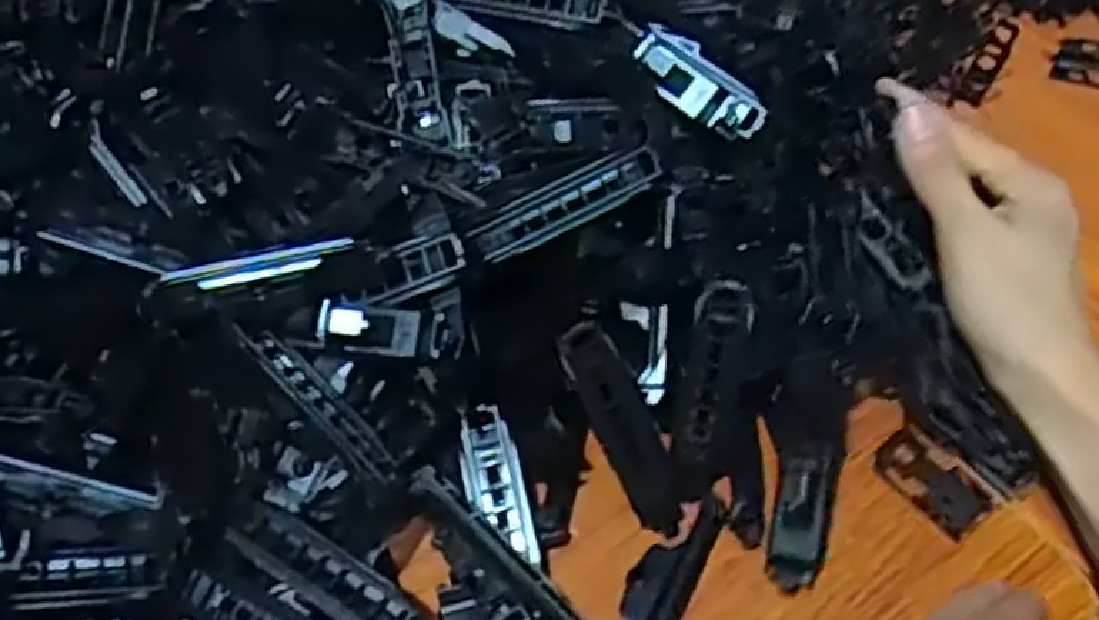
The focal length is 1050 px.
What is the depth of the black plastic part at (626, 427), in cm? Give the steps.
Edges: (576, 324), (675, 534)
Actual size ≈ 8.2 cm
Size in pixels = √((675 - 576)² + (534 - 324)²) = 232 px
Depth = focal length · actual size / size in pixels = 1050 · 8.2 / 232 = 37.1 cm
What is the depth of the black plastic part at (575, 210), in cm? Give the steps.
Edges: (476, 246), (658, 158)
Actual size ≈ 7.2 cm
Size in pixels = √((658 - 476)² + (246 - 158)²) = 202 px
Depth = focal length · actual size / size in pixels = 1050 · 7.2 / 202 = 37.4 cm
